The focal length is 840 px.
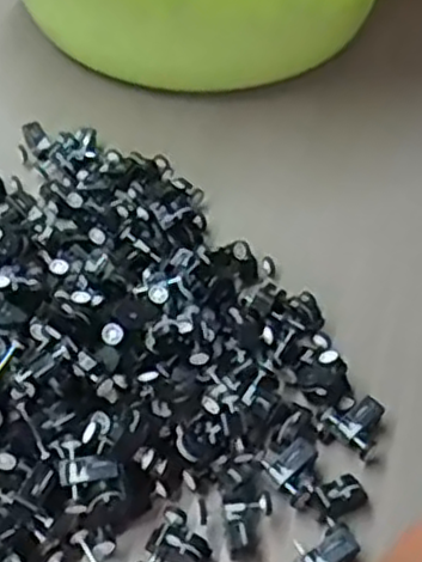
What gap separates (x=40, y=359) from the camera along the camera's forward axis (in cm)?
36.7

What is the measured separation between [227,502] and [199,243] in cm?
16.7

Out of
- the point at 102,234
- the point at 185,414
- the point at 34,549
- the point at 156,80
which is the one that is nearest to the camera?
the point at 34,549

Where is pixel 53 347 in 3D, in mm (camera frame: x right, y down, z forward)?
(-70, 29, 370)

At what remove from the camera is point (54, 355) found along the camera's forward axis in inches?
14.40

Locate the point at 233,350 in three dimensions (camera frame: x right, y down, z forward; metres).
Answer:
(0.011, 0.034, 0.407)

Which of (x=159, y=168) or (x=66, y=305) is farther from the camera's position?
(x=159, y=168)

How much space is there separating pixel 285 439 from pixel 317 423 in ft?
0.067

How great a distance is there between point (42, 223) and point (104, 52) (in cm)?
14.4

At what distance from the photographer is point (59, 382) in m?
0.369

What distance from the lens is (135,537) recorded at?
1.154ft

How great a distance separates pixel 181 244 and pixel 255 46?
15.9 centimetres

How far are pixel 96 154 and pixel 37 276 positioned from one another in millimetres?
135

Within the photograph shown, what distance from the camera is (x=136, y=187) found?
1.654 feet

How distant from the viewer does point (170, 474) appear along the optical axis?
0.362 meters

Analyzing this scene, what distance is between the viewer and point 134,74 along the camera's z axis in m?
0.580

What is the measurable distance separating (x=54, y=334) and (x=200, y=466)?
0.087 metres

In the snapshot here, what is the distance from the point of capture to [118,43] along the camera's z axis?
54.6 centimetres

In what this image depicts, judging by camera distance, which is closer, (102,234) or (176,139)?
(102,234)

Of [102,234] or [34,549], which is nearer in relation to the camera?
[34,549]

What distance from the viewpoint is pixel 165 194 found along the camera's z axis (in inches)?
19.56

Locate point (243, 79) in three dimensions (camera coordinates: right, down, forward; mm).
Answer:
(23, -140, 588)

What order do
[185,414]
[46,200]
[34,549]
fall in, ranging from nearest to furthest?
[34,549], [185,414], [46,200]
